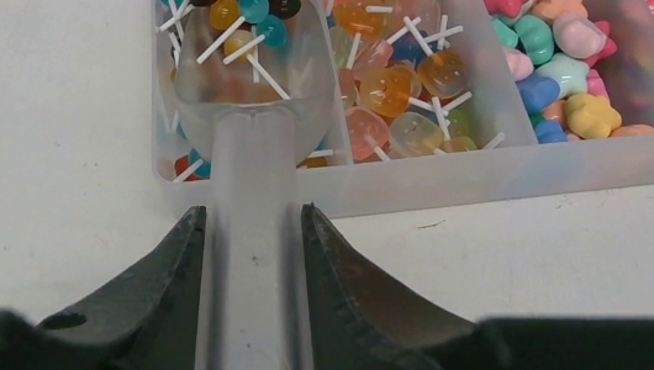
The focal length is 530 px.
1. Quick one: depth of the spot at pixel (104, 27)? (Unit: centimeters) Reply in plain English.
The spot at pixel (104, 27) has a depth from the camera of 28 cm.
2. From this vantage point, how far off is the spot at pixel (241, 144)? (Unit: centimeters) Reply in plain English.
Along the camera's viewing axis, the spot at pixel (241, 144) is 15 cm out.
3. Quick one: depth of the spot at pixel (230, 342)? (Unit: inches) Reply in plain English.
The estimated depth of the spot at pixel (230, 342) from the camera is 4 in.
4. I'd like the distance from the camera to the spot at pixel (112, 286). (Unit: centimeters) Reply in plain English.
The spot at pixel (112, 286) lies at roughly 9 cm from the camera.
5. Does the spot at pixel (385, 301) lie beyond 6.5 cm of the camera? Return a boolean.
true
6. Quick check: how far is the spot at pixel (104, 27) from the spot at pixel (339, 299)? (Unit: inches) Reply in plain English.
The real-world distance between the spot at pixel (104, 27) and the spot at pixel (339, 299) is approximately 10 in.
